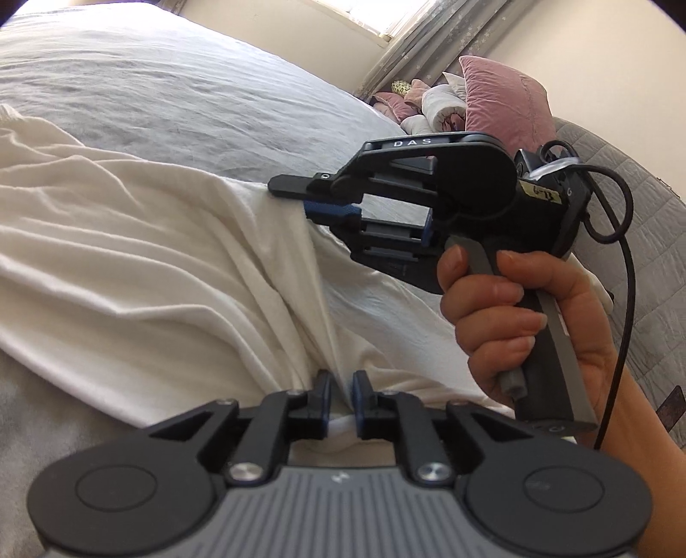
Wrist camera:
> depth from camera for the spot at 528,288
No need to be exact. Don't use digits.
fifteen centimetres
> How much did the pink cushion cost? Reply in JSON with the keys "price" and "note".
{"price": null, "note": "The photo can't show what the cushion cost."}
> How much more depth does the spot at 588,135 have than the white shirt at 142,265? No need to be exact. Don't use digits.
eighty-seven centimetres
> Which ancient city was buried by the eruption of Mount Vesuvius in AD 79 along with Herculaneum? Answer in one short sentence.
Pompeii was buried along with Herculaneum.
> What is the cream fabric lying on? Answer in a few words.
A grey-sheeted bed
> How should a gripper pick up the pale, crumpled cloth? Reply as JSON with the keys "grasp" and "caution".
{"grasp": "Pinch a raised fold between the jaws and lift slowly.", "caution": "Avoid pinching the sheet underneath or pulling hard enough to stretch the fabric."}
